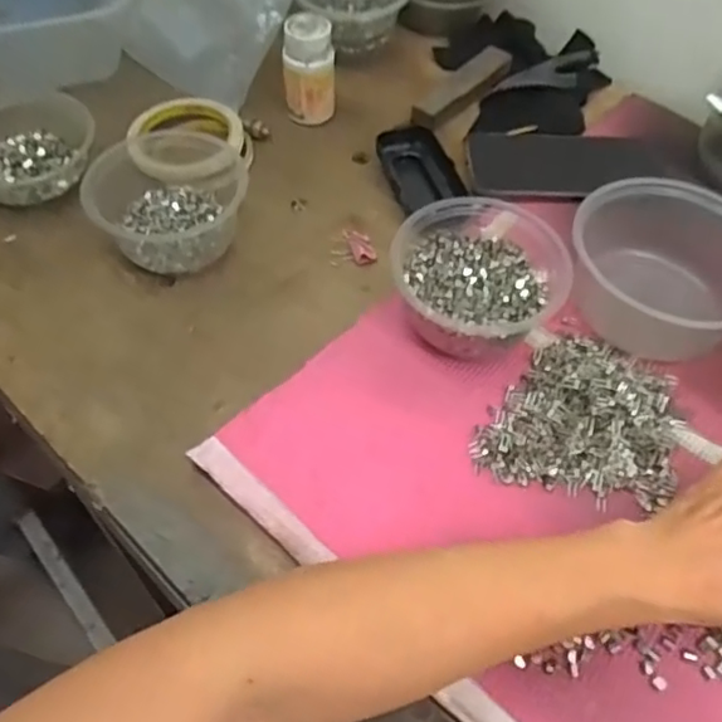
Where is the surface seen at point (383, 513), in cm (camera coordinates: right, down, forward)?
(1.3, 9.3, 43.2)

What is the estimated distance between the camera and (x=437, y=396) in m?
0.470

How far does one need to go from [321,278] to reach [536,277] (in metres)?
0.163

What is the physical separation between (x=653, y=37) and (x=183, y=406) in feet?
1.900

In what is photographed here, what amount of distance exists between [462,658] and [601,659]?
0.371ft

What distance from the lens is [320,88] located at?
0.618m

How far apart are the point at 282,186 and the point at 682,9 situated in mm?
440

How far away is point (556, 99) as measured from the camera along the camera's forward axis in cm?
65.6

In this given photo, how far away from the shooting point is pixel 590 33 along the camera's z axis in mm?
724

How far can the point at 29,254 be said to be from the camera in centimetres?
55.5

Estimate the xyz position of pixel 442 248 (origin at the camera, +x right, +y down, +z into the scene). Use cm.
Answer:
(5.7, -7.9, 50.2)

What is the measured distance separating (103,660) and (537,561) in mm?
190

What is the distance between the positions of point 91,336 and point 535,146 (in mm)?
408

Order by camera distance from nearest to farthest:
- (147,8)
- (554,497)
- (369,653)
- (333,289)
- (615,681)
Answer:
(369,653), (615,681), (554,497), (333,289), (147,8)

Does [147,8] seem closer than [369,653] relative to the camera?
No

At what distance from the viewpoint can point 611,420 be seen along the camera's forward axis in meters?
0.455

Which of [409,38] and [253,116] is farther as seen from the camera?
[409,38]

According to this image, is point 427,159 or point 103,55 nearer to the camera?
point 427,159

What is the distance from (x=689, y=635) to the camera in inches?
15.31

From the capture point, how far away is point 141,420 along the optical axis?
45.9 centimetres

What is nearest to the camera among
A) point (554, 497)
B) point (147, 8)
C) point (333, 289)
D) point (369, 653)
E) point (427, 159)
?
point (369, 653)

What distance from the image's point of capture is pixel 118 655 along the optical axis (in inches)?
10.58

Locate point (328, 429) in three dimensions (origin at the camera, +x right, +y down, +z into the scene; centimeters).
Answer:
(-2.0, 4.4, 45.4)
